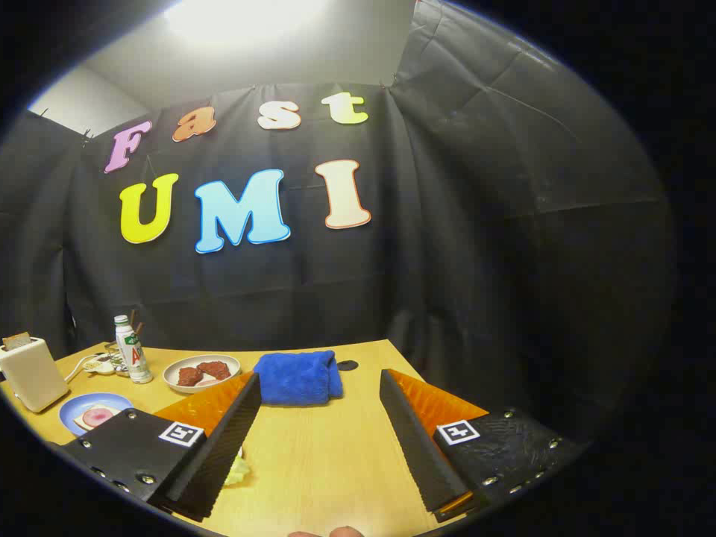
Q1. what is distance of the folded blue cloth seen at (298,377) to the camera
(Unit: inches) Just the number.
A1. 14.9

Q2. please estimate depth for the spot at (426,162)
(Unit: inches) Just the number.
A2. 30.6

Q3. Relative to the camera, is the white bottle seen at (132,349) farther off than the spot at (482,388)? Yes or no?
A3. no

Q4. Of the spot at (430,194) and the spot at (465,392), which lies nearer to the camera?
A4. spot at (465,392)

Q5. Compute the norm of the vector from the spot at (349,175) to the folded blue cloth seen at (298,377). (Unit: inches) Just the number.
A5. 30.0

Q6. What's the as-the-crow-flies distance from the spot at (465,392) to the white bottle seen at (132,349) in inches? Just the number.
A6. 37.4

Q7. In three-dimensional space, how far apart are the spot at (236,139) and the spot at (482,388) in inches? Just the number.
A7. 52.9

